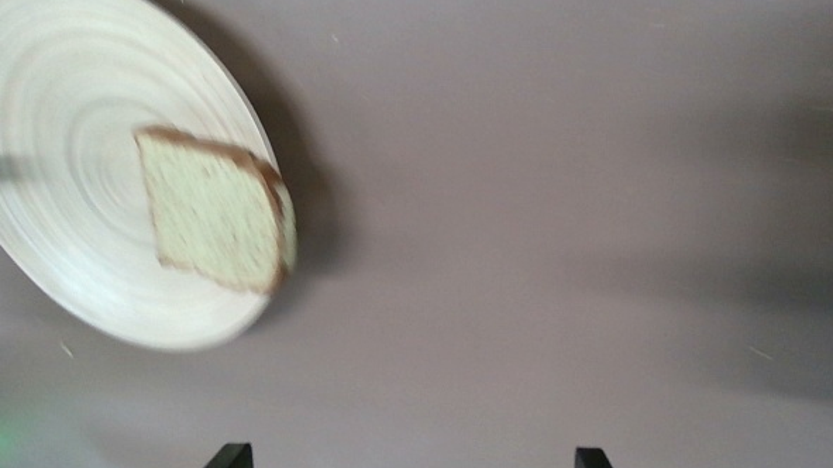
Q: Suppose the plate at (99,64) gets nudged to the right in the picture; would it end up more centred?
A: yes
Q: Between the plate at (99,64) and the image centre, which has the larger pixel x-coordinate, the centre or the object?
A: the centre
